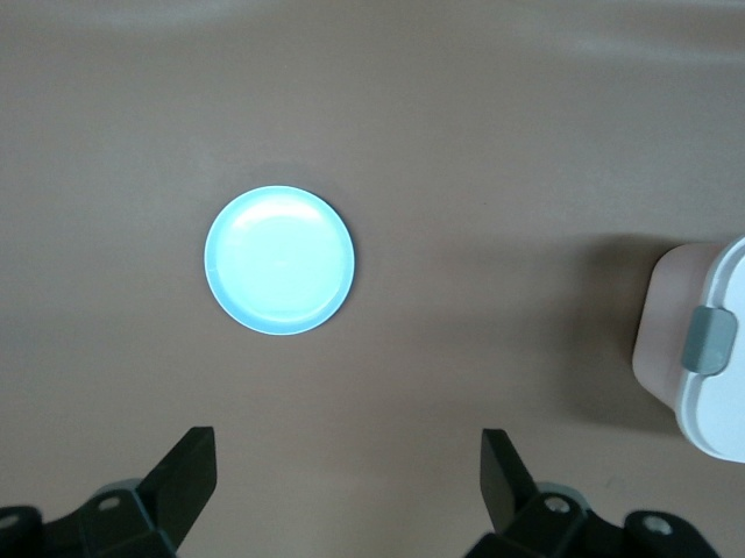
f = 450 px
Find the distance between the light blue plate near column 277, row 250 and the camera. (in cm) 56.7
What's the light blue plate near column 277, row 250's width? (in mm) 184
